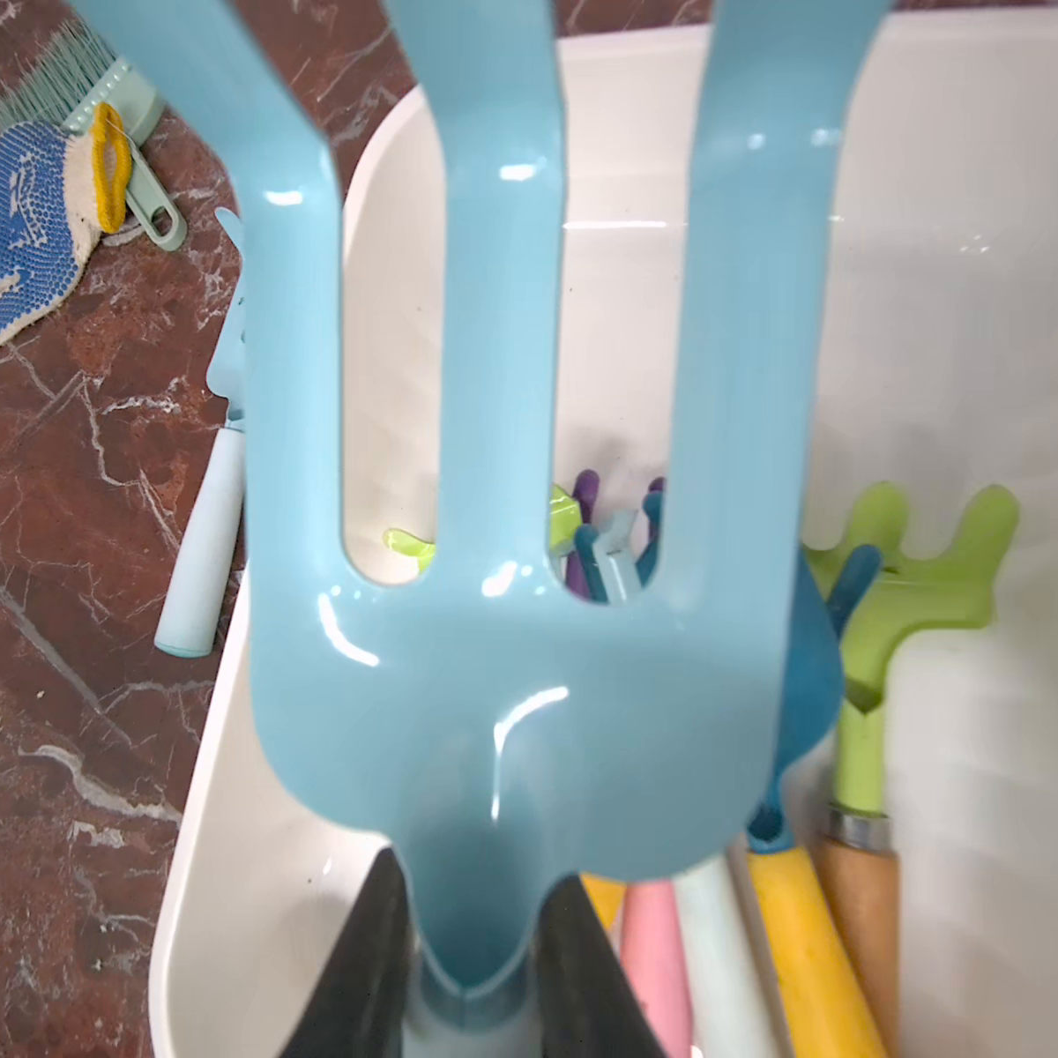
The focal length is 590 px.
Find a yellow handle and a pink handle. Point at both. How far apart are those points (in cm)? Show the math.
Yellow handle: pixel (830, 1019), depth ≈ 16.1 cm
Pink handle: pixel (653, 953), depth ≈ 19.1 cm
Gap in the image plane ≈ 3.9 cm
Depth gap = 19.1 − 16.1 = 3.0 cm
Distance = √(gap in the image plane² + depth gap²) = √(3.9² + 3.0²) = 4.9 cm
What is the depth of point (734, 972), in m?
0.18
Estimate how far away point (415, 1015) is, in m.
0.07
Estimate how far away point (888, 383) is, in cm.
21.4
